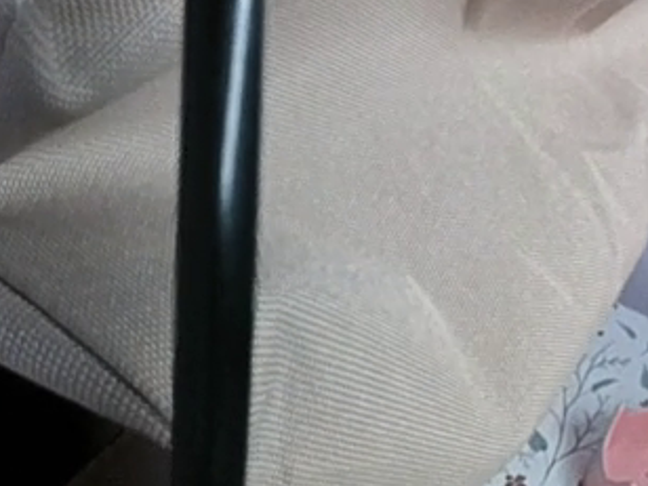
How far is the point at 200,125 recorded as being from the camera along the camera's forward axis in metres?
0.06

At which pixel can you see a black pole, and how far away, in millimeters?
(215, 251), 57 millimeters

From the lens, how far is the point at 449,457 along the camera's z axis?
0.398 feet

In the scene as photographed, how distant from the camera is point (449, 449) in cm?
12.1

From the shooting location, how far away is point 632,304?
2.435 feet

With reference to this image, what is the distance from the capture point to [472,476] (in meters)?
0.13

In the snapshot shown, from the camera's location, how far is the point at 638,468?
527mm

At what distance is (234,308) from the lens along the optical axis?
0.06 m
